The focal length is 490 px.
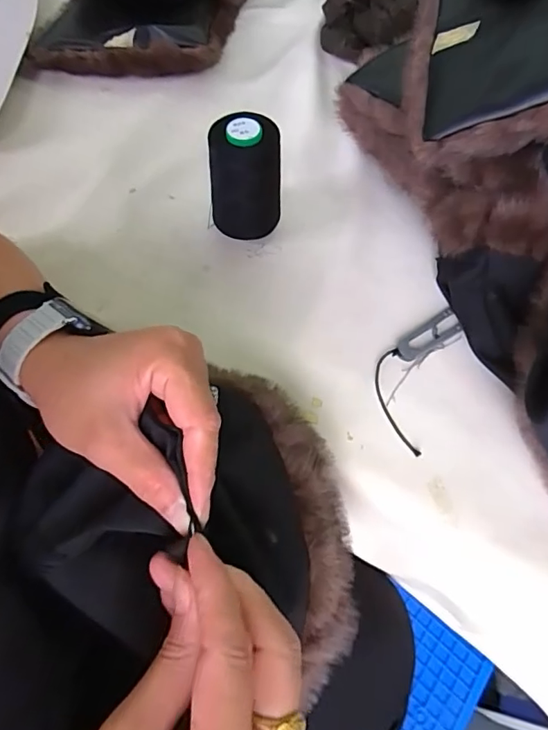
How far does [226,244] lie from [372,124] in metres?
0.181

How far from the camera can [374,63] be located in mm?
425

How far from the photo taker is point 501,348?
15.20 inches

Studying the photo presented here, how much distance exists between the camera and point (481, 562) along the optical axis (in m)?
0.381

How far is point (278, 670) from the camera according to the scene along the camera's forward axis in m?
0.208

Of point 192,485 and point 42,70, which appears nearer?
point 192,485

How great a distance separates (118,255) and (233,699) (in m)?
0.355

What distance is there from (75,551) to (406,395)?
258 mm

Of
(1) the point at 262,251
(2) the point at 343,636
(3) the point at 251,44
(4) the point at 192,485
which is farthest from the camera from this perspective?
(3) the point at 251,44

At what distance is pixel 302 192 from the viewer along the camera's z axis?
493 millimetres

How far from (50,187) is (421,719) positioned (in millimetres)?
922

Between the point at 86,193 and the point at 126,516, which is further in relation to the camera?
the point at 86,193

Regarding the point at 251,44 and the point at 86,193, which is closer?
the point at 86,193

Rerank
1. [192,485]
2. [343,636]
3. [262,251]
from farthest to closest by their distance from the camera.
[262,251] → [343,636] → [192,485]

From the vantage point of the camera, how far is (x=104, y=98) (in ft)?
1.718

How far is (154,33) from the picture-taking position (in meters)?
0.509

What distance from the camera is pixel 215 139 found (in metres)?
0.363

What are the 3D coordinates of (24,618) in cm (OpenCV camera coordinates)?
(-11.8, 11.4, 26.1)

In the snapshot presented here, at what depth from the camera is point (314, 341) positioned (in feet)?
1.346

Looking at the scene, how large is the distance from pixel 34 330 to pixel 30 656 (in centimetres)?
15.3

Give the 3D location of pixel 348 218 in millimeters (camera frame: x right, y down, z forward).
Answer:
(74, -150, 472)

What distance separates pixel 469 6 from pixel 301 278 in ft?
0.858

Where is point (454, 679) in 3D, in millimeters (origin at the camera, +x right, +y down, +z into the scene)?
(281, 471, 891)
